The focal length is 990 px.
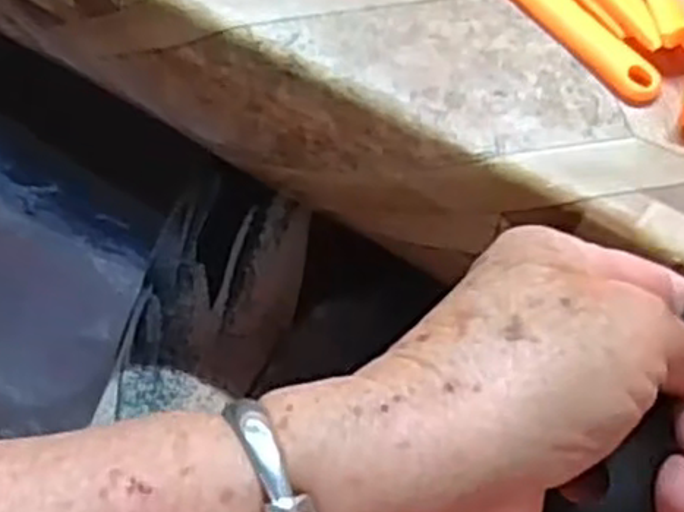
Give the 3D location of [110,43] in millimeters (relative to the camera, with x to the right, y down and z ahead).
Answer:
(-89, -82, 374)

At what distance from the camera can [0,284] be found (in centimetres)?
71.5

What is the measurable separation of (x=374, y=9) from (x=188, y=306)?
0.170 meters

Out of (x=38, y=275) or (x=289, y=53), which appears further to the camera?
(x=38, y=275)

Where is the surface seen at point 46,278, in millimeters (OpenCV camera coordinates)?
(-204, 16, 667)

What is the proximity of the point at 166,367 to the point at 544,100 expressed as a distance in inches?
8.15

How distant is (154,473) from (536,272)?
0.102 meters

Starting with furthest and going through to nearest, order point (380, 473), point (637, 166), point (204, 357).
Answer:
1. point (204, 357)
2. point (637, 166)
3. point (380, 473)

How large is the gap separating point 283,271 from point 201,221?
51mm

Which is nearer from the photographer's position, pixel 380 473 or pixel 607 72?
pixel 380 473

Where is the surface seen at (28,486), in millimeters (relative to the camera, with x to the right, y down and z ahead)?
(-65, 48, 201)

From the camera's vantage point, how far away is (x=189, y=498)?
200mm

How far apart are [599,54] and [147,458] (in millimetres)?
205

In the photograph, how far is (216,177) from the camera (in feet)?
1.543

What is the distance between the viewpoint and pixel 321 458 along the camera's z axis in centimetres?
20.6

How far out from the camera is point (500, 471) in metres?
0.213

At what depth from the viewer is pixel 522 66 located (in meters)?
0.328

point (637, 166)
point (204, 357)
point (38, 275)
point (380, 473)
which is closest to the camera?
point (380, 473)

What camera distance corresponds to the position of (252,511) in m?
0.202

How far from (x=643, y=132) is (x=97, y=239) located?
15.36 inches

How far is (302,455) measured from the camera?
0.206 m

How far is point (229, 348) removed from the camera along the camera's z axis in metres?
0.433

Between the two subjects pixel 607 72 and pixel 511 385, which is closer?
pixel 511 385
